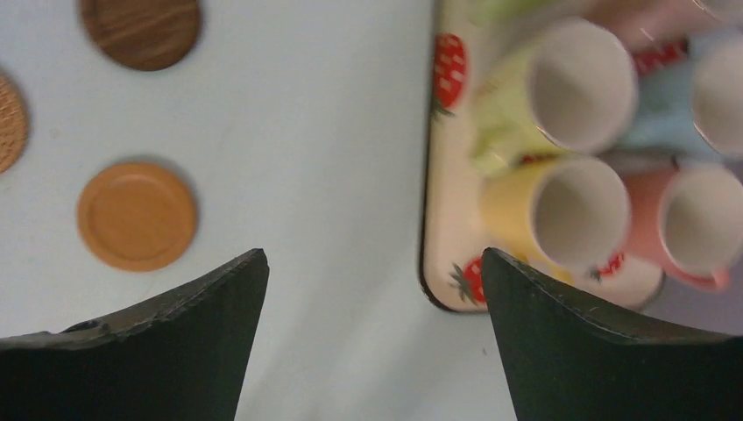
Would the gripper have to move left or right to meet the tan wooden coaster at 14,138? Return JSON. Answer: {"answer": "left"}
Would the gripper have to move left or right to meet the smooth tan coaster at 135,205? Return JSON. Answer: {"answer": "left"}
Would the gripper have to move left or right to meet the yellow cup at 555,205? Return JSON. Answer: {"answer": "right"}
